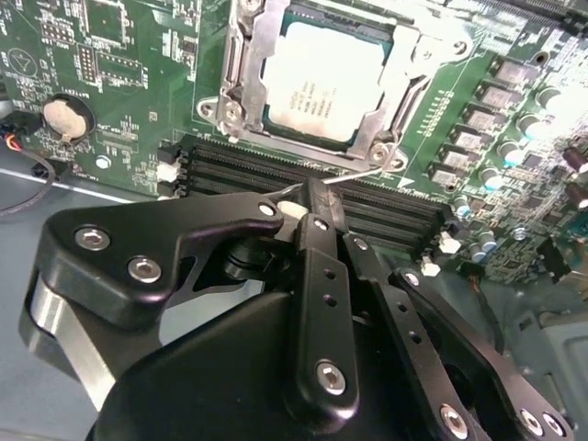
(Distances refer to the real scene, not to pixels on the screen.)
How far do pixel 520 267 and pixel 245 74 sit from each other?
0.196 meters

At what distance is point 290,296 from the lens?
89 millimetres

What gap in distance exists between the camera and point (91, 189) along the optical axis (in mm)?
206

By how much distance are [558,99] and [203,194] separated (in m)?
0.168

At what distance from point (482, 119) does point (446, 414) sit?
12.9 centimetres

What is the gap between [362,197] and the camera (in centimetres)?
19.5

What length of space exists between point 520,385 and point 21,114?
0.232m

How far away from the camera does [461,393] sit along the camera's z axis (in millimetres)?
94

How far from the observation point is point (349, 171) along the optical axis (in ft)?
0.611

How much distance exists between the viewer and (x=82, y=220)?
73mm

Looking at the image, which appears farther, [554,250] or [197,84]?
[554,250]

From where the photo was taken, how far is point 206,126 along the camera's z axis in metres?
0.178

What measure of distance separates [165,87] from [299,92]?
0.063 metres

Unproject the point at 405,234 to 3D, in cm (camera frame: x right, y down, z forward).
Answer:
(6.5, 0.9, 20.8)

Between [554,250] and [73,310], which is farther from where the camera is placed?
[554,250]

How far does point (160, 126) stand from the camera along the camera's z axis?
0.589 feet

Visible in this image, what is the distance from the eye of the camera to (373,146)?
0.555 feet

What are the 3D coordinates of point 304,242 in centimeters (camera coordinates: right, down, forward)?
(0.3, 0.7, 10.6)

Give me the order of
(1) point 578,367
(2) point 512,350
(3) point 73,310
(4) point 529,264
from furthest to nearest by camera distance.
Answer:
(4) point 529,264 > (2) point 512,350 > (1) point 578,367 > (3) point 73,310

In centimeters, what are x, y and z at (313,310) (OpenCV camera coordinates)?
(0.4, 1.9, 7.7)

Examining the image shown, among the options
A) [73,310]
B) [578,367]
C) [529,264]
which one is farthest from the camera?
[529,264]

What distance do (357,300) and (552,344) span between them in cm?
13.3

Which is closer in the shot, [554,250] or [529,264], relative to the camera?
[554,250]
